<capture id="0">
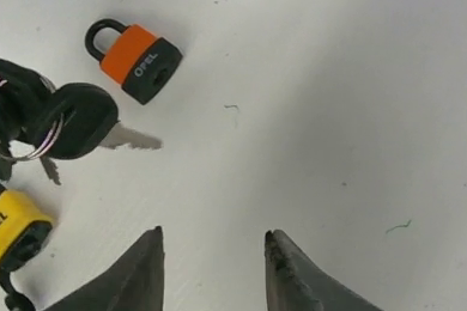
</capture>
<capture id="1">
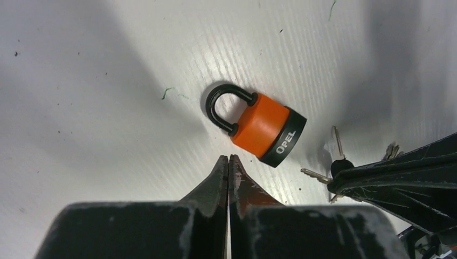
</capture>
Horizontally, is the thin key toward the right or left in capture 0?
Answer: left
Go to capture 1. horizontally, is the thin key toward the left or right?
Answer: right
